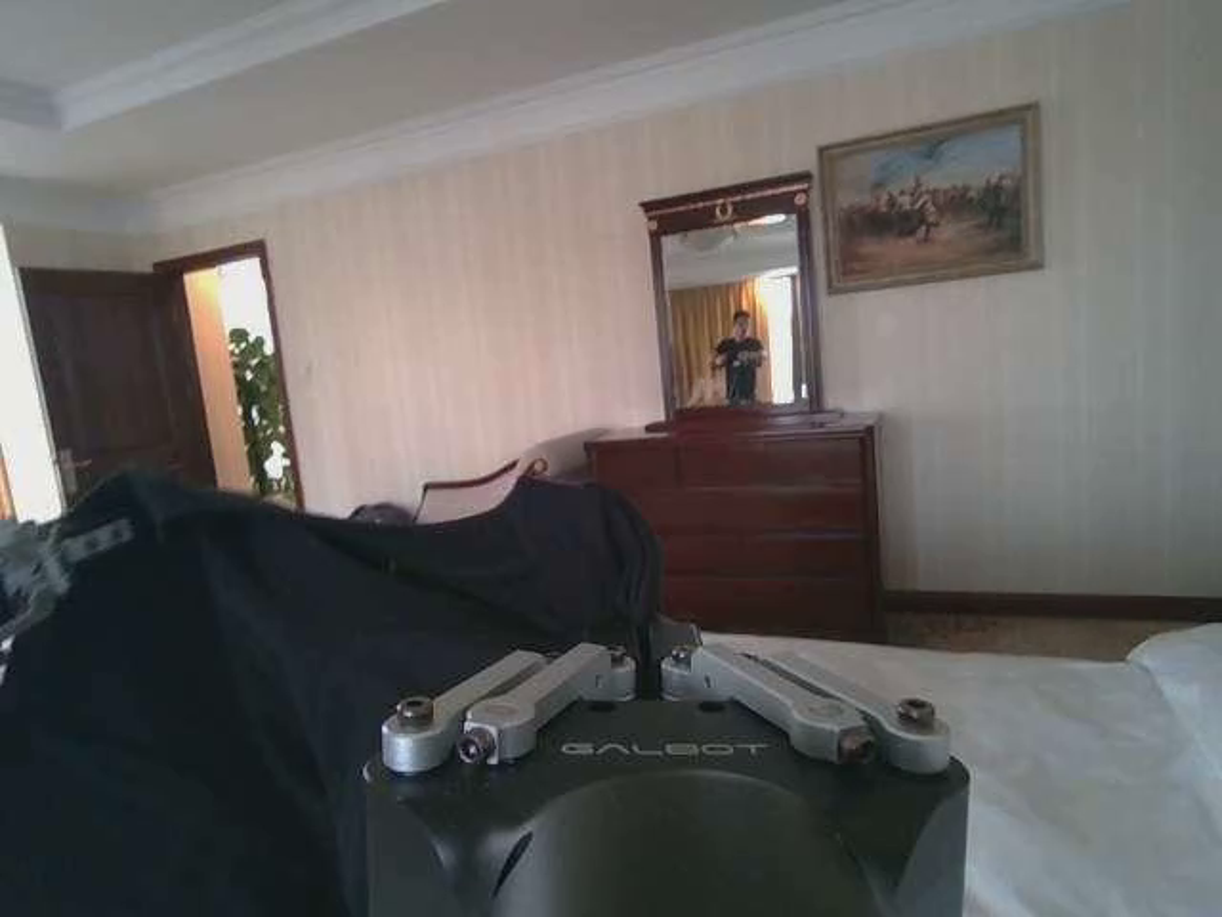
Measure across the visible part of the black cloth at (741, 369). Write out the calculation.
Physical span ≈ 27.1 cm
Edge pixels: (739, 341), (744, 402)
Span in pixels = √((744 - 739)² + (402 - 341)²) = 61 px
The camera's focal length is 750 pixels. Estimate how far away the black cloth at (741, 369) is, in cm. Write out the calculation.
Depth = focal length · physical span / span in pixels = 750 · 27.1 / 61 = 333.2 cm
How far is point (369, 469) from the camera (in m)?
4.276
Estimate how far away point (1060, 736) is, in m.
1.063
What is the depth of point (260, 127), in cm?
363.5
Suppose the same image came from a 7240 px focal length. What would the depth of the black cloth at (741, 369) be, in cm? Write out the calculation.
Depth = focal length · physical span / span in pixels = 7240 · 27.1 / 61 = 3216.5 cm
